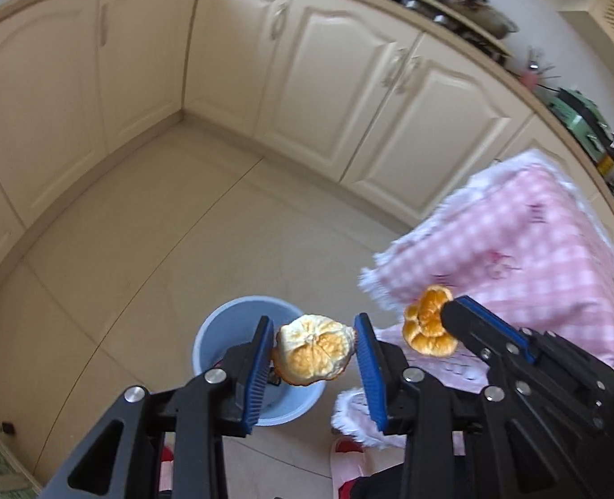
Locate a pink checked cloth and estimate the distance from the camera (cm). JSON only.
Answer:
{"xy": [525, 246], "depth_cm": 21.7}

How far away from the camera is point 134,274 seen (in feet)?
2.319

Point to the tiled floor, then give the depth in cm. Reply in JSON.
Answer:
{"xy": [153, 246], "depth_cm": 77.6}

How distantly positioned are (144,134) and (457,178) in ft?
4.058

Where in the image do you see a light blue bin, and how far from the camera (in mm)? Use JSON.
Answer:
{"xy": [221, 335], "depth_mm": 537}

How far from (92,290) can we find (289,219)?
2.366 feet

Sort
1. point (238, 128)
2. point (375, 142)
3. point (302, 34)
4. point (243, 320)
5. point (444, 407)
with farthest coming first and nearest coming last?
1. point (238, 128)
2. point (375, 142)
3. point (302, 34)
4. point (243, 320)
5. point (444, 407)

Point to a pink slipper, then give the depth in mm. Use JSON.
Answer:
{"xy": [346, 461], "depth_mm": 552}

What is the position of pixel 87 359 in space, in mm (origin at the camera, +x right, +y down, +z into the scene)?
(-597, 293, 524)

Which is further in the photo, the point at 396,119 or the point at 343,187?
the point at 343,187

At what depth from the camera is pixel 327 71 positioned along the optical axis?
755mm

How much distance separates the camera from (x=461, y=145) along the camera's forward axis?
74.0 centimetres

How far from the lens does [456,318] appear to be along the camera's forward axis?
124 mm

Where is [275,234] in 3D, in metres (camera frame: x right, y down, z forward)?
(-0.109, -0.050, 0.942)

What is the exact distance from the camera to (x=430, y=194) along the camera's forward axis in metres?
0.921

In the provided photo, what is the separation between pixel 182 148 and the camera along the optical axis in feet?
3.439

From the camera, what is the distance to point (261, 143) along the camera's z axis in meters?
1.068

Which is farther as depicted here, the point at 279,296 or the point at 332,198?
the point at 332,198

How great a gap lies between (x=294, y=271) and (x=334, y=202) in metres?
0.384

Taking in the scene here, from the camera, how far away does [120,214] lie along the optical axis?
790 millimetres

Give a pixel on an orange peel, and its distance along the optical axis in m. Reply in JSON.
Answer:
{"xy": [315, 351], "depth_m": 0.111}

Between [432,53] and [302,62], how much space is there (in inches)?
16.41
